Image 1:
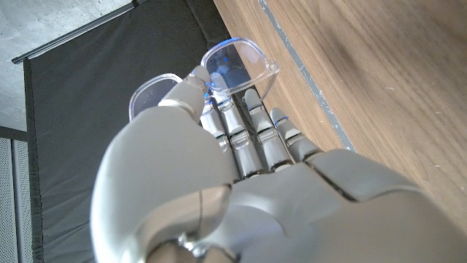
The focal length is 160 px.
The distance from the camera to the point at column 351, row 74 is 21.8 centimeters.
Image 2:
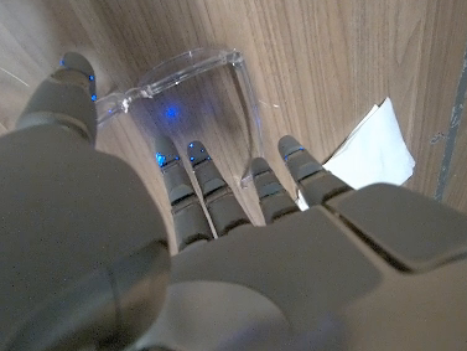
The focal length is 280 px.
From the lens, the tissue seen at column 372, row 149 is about 35.4 centimeters away.
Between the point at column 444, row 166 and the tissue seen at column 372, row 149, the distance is 19.7 centimeters.
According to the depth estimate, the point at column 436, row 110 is 38.1 centimeters from the camera.
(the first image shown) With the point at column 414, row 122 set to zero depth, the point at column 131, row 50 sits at 49.2 centimeters.
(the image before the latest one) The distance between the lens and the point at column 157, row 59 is 63.6 centimeters.
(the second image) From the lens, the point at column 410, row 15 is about 28.0 centimeters away.
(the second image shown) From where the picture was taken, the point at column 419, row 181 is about 46.1 centimeters away.
